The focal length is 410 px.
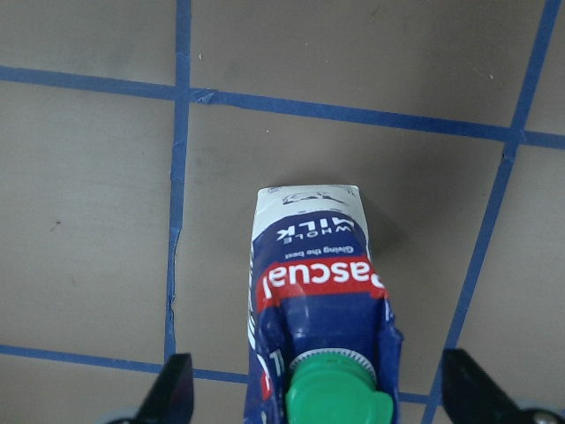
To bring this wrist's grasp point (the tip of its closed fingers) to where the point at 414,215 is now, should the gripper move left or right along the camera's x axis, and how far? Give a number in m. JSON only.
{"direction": "right", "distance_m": 0.087}

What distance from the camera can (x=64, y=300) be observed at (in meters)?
0.346

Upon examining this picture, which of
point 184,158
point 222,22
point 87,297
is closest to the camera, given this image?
point 222,22

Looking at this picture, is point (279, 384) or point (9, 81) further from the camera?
point (9, 81)

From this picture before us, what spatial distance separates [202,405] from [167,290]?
0.401ft

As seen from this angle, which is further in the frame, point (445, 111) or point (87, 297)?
point (87, 297)

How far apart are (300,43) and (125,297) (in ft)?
0.796

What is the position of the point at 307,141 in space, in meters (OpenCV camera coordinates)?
(0.017, -0.051, 0.296)

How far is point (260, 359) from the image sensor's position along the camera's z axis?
139 millimetres

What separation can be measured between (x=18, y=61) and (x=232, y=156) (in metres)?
0.161

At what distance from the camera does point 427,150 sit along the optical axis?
296 mm

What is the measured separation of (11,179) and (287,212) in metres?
0.234

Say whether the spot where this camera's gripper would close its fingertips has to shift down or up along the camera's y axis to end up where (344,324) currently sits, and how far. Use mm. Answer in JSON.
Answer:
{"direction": "up", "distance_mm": 19}

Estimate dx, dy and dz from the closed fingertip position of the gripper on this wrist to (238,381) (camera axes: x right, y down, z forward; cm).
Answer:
(-5.3, 9.4, 20.8)

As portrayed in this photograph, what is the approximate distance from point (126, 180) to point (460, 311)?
285 mm

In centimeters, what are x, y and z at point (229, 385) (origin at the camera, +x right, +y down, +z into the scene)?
(-5.0, 15.6, 37.0)

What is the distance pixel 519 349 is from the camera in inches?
13.72

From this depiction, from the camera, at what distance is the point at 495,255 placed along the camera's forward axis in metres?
0.321

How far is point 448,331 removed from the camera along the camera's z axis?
34.4cm

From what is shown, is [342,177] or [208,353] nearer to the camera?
[342,177]

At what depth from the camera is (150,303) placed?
344mm

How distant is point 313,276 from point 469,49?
0.213 metres

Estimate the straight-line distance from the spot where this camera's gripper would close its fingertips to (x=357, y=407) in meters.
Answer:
0.030

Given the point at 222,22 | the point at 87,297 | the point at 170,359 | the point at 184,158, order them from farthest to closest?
the point at 87,297
the point at 184,158
the point at 222,22
the point at 170,359

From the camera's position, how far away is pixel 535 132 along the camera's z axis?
0.290 metres

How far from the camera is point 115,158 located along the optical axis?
0.304m

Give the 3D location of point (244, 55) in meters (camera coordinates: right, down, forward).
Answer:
(-0.027, -0.106, 0.279)
